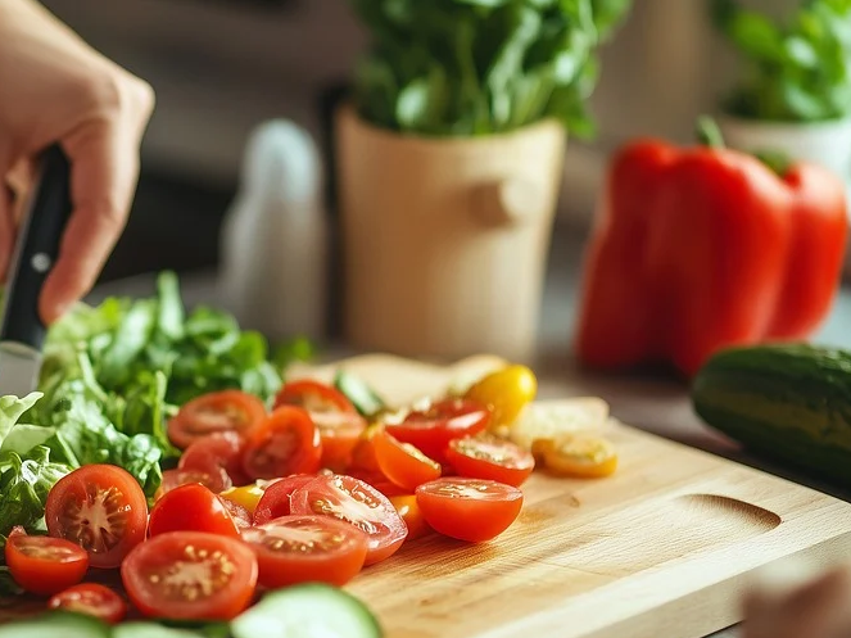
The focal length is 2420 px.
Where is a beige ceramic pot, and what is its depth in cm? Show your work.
Pixel: (444, 239)
Edge pixels: (431, 357), (455, 140)
Size in the image = sqrt((455 - 431)**2 + (357 - 140)**2) = 218 px
Real size ~ 8.6 cm
Depth = focal length * real size / size in the image = 2420 * 8.6 / 218 = 95.5 cm
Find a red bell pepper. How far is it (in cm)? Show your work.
Pixel: (709, 256)
Edge pixels: (580, 308), (843, 203)
Size in the image = sqrt((843 - 580)**2 + (308 - 203)**2) = 283 px
Real size ~ 10.8 cm
Depth = focal length * real size / size in the image = 2420 * 10.8 / 283 = 92.4 cm
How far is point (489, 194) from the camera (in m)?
0.938
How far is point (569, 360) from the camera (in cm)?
97.8
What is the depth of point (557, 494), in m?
0.802
